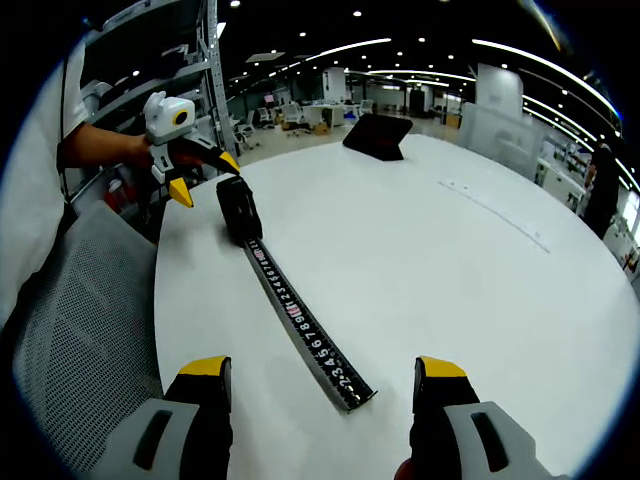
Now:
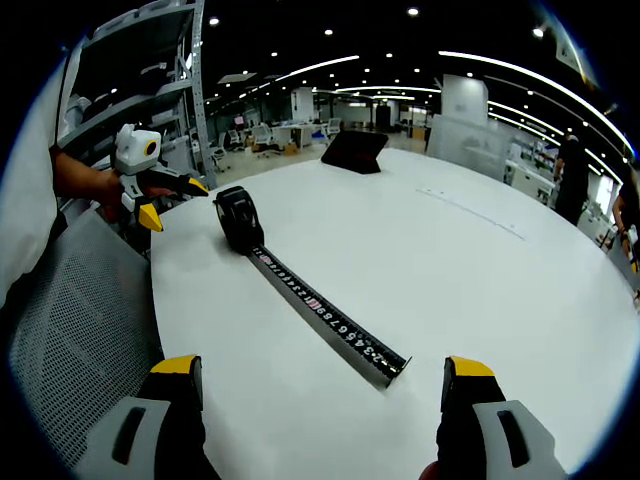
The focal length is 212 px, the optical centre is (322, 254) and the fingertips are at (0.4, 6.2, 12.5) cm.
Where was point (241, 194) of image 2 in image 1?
[240, 185]
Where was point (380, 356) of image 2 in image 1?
[348, 380]
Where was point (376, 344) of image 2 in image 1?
[346, 366]
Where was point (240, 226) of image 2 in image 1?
[237, 219]
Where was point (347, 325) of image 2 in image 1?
[322, 340]
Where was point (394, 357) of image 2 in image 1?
[361, 384]
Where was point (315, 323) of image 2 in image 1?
[292, 333]
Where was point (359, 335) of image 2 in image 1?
[331, 353]
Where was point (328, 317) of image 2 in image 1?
[305, 328]
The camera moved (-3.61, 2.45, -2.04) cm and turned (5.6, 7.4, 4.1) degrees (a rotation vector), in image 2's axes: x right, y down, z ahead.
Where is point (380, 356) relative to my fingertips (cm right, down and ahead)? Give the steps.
Match in image 1: (348, 380)
Lens distortion: too large to triangulate
Depth by eye ≈ 14.4 cm
Right of the camera ≈ 4.4 cm
Down from the camera ≈ 7.8 cm
Offset = (right, down, depth) - fingertips = (4.4, 7.8, 14.4) - (0.4, 6.2, 12.5) = (4.0, 1.6, 1.9) cm
Would the fingertips close on that exact spot? no
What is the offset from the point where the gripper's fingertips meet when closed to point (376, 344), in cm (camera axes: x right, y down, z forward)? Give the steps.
Match in image 1: (346, 366)
Lens distortion: small
Without the rotation = (346, 366) rotated by (-5.6, -7.4, -4.1) degrees = (328, 392)
Disparity in x = 328 - 376 = -48 px
Pixels from centre = 328 - 322 = 6 px
Depth = (focal length · move right - pixels from centre · move ahead) / disparity = (212 · (-3.61) - 6 · (-2.04)) / (-48) = (-765.32 - (-12.24)) / (-48) = -753.08 / (-48) = 15.7 cm
Right of the camera ≈ 4.4 cm
Down from the camera ≈ 7.3 cm
Offset = (right, down, depth) - fingertips = (4.4, 7.3, 15.7) - (0.4, 6.2, 12.5) = (4.0, 1.1, 3.2) cm
Would the fingertips close on that exact spot? no
